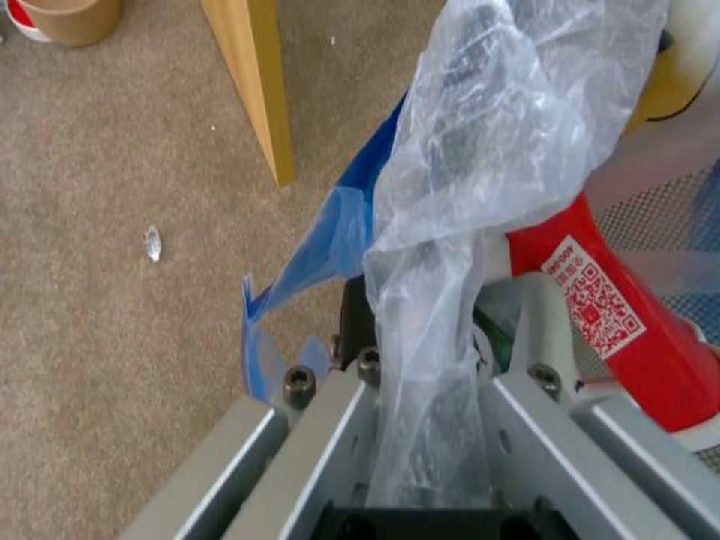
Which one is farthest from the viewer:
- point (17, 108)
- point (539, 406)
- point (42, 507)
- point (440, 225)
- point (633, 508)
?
point (17, 108)

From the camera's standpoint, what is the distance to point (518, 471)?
81 millimetres

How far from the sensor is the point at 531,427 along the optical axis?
76mm

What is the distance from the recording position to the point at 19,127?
1.693 feet

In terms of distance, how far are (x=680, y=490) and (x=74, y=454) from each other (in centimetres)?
50.5

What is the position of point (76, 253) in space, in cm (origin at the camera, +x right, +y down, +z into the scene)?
(-36.0, -1.8, 46.2)

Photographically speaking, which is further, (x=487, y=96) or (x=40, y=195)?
(x=40, y=195)

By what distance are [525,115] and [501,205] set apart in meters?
0.019

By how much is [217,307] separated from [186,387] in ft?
0.258

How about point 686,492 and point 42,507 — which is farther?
point 42,507

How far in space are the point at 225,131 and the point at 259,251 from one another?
0.159m

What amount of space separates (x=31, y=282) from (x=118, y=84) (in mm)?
249

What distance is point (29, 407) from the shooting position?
40.4cm

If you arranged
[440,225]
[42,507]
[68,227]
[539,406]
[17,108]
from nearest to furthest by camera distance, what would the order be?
[539,406], [440,225], [42,507], [68,227], [17,108]

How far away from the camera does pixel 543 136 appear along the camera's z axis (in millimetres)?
99

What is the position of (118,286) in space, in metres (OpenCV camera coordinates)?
(-0.300, 0.012, 0.453)

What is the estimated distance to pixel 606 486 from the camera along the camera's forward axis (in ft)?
0.207

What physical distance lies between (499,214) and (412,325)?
3.3cm

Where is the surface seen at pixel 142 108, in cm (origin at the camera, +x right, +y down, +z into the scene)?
(-32.1, -18.3, 53.8)

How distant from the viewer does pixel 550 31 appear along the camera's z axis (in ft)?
0.333

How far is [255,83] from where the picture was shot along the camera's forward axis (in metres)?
0.406

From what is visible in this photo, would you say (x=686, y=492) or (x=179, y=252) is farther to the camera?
(x=179, y=252)

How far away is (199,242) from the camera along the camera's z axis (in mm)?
478
